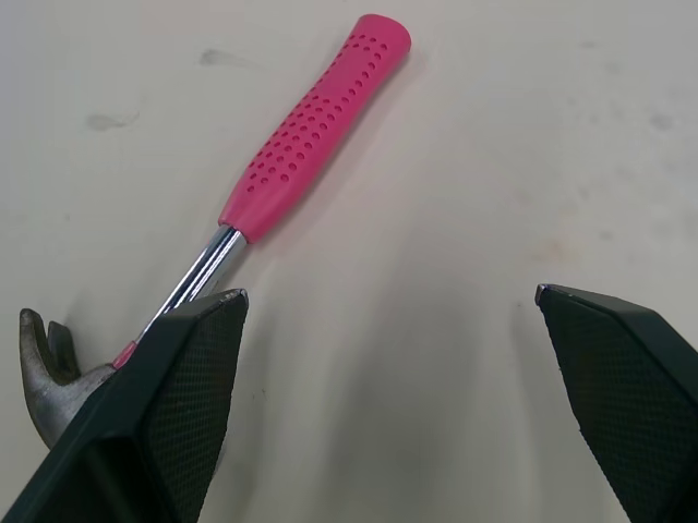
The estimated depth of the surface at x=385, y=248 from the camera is 0.134 meters.
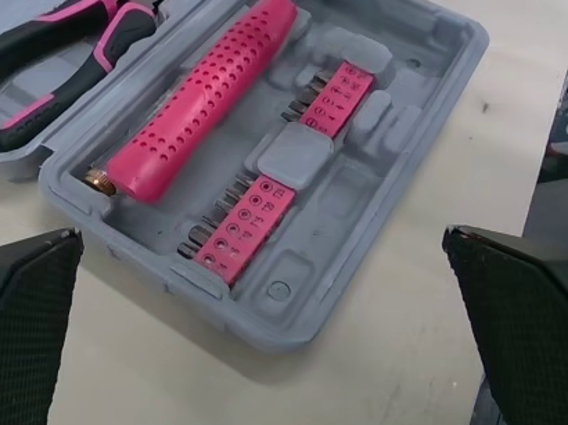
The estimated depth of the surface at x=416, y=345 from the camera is 0.203 meters.
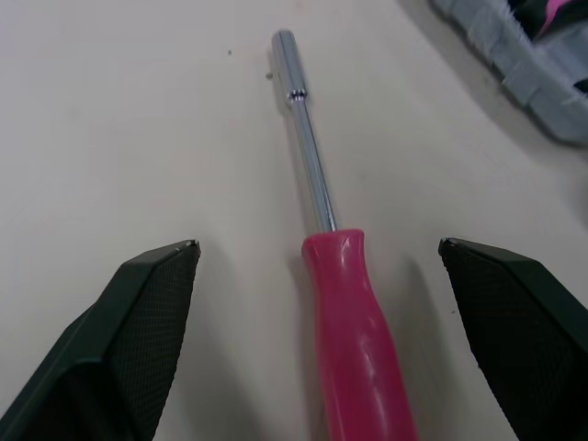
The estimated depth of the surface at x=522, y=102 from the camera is 0.135 meters.
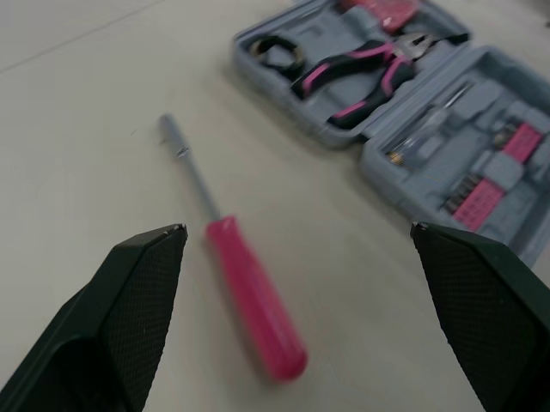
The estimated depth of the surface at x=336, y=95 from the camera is 0.256 meters.
